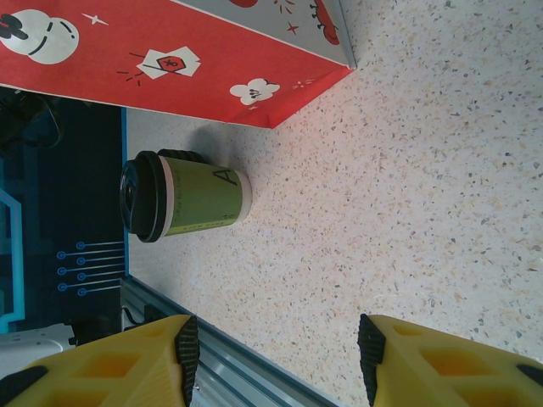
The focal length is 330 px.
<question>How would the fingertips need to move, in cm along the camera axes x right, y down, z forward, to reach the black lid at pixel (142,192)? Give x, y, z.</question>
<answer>-11.6, -4.7, 19.7</answer>
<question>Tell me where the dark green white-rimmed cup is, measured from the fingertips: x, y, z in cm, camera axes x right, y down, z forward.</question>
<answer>-9.3, -4.5, 20.5</answer>
